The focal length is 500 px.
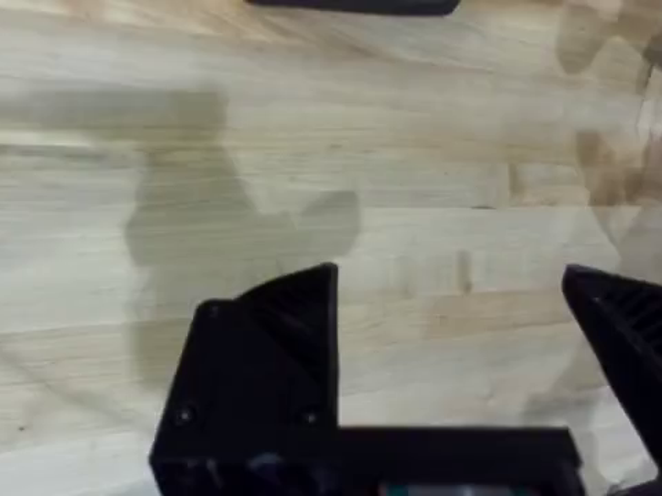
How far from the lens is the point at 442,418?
534mm

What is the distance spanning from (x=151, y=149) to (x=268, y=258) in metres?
0.130

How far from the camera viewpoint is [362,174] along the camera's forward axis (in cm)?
46.8

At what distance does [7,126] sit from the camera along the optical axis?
36.1cm

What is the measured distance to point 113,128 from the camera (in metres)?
0.386

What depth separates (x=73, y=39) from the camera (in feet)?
1.215

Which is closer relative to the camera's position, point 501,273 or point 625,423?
point 501,273

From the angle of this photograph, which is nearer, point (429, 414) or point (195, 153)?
point (195, 153)

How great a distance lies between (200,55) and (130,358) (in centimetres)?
25.0

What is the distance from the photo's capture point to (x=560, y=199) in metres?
0.563

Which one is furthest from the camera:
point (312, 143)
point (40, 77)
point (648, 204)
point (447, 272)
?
point (648, 204)

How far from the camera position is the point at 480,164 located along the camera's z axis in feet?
1.695

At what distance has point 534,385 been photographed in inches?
22.75

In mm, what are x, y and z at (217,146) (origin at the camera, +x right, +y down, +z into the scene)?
(-94, -83, 416)

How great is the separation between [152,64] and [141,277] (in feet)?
0.548

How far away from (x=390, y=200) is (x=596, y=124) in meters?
0.278

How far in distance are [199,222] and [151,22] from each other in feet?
0.515

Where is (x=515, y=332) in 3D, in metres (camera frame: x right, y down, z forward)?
(0.206, 0.095, 0.559)

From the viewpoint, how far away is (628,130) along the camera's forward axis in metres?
0.590

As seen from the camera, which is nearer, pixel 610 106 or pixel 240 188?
pixel 240 188

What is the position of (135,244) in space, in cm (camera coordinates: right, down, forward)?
(-15.4, -0.3, 40.0)

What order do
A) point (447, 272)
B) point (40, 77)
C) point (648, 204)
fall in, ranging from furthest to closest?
point (648, 204) > point (447, 272) > point (40, 77)

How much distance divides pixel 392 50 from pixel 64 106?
11.07 inches
